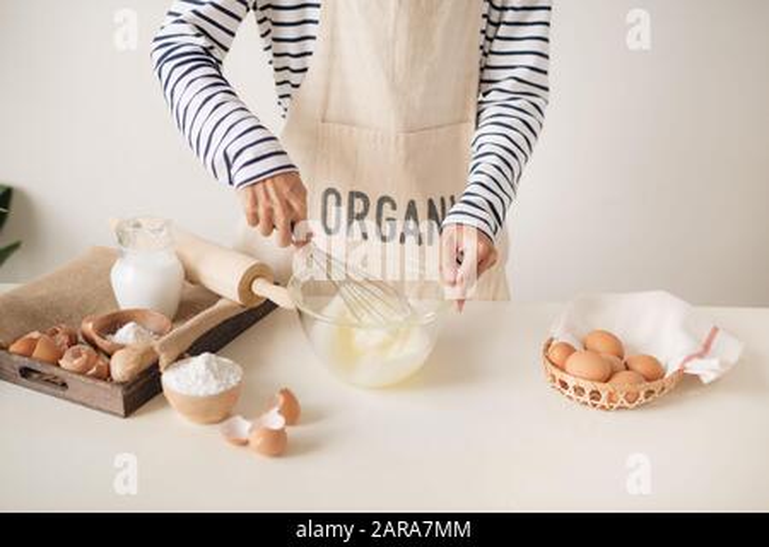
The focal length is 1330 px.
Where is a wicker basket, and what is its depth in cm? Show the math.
Location: (604, 388)
Endpoints: (547, 380), (672, 388)
Apparent size = √((672 - 547)² + (388 - 380)²) = 125 px
Physical size ≈ 19.2 cm
Distance = focal length · physical size / apparent size = 1330 · 19.2 / 125 = 204.3 cm
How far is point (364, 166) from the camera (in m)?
2.45
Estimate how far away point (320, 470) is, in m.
1.90
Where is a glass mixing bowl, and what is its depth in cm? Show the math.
Location: (366, 341)
Endpoints: (299, 317), (431, 349)
Apparent size = √((431 - 299)² + (349 - 317)²) = 136 px
Physical size ≈ 21.1 cm
Distance = focal length · physical size / apparent size = 1330 · 21.1 / 136 = 206.3 cm
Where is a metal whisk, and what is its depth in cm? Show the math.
Location: (363, 291)
Endpoints: (310, 252), (404, 320)
Apparent size = √((404 - 310)² + (320 - 252)²) = 116 px
Physical size ≈ 18.9 cm
Distance = focal length · physical size / apparent size = 1330 · 18.9 / 116 = 216.7 cm
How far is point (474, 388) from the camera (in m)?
2.11
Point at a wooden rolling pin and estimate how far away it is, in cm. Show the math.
Location: (226, 270)
Endpoints: (111, 219), (294, 306)
Apparent size = √((294 - 111)² + (306 - 219)²) = 203 px
Physical size ≈ 34.7 cm
Distance = focal length · physical size / apparent size = 1330 · 34.7 / 203 = 227.3 cm
